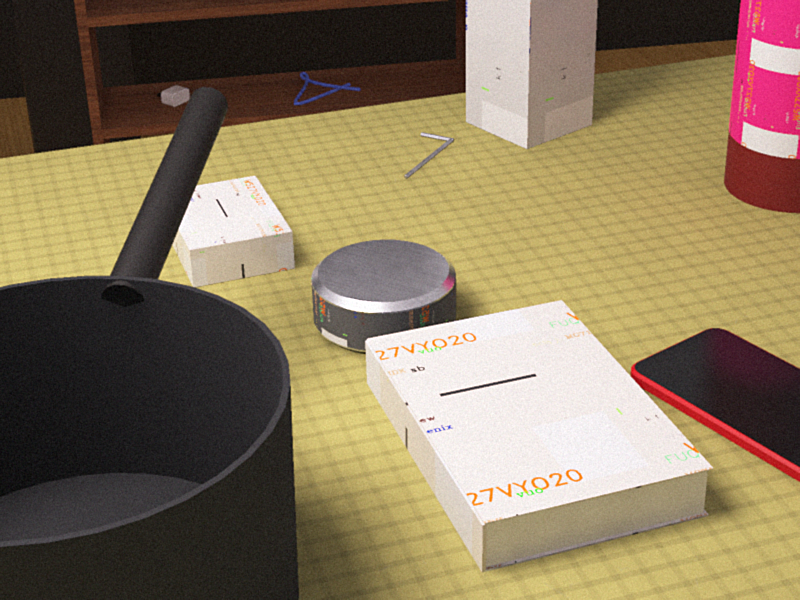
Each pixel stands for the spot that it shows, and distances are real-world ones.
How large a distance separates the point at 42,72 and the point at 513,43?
6.724ft

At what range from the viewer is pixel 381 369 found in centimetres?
78.4

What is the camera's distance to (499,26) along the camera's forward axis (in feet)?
3.503

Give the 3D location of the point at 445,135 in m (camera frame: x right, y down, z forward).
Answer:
(0.035, -0.125, 1.116)

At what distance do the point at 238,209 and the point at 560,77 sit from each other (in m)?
0.280

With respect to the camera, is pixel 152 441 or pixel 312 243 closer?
pixel 152 441

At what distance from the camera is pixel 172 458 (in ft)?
2.411

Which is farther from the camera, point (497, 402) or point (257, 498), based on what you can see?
point (497, 402)

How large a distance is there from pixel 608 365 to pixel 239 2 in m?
1.606

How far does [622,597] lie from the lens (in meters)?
0.661

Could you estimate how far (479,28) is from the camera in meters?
1.086

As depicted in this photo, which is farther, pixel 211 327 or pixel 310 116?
pixel 310 116

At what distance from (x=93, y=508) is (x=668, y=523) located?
279mm

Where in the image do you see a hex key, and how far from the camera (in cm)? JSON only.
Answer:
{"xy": [433, 154], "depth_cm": 108.0}

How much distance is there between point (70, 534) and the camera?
0.526 metres

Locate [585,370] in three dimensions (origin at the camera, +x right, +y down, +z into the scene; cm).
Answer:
(9.8, 3.7, 77.3)

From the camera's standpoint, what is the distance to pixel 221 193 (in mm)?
971

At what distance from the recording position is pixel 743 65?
0.970 m

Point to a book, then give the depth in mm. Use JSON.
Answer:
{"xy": [533, 434], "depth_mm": 723}
